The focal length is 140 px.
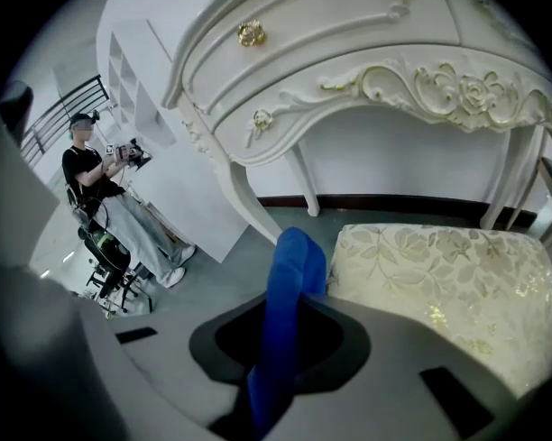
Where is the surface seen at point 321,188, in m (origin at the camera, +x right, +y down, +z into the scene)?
(0.258, -0.186, 0.738)

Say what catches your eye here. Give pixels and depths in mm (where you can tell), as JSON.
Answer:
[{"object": "person", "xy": [103, 184]}, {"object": "blue cloth", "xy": [296, 269], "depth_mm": 97}, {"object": "cushion", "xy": [442, 279]}]

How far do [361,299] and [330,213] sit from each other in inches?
28.65

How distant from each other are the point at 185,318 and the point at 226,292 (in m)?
0.437

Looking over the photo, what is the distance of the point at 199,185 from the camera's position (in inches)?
30.43

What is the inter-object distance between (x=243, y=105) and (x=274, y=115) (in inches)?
1.96

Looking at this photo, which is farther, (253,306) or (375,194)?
(375,194)

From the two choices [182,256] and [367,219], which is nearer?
[367,219]

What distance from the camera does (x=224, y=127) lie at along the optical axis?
0.655 ft

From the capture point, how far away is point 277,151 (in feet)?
0.635

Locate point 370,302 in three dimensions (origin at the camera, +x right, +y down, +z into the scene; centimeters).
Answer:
(8.0, 7.1, 9.1)

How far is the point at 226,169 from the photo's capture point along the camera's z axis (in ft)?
1.021

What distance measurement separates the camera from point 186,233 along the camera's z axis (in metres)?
0.737

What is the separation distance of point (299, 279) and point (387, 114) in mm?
608

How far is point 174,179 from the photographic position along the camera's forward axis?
66.0cm

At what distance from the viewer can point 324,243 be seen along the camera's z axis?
0.682m

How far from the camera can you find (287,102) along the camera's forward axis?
13.4 centimetres

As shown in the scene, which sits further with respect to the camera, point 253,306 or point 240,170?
point 240,170
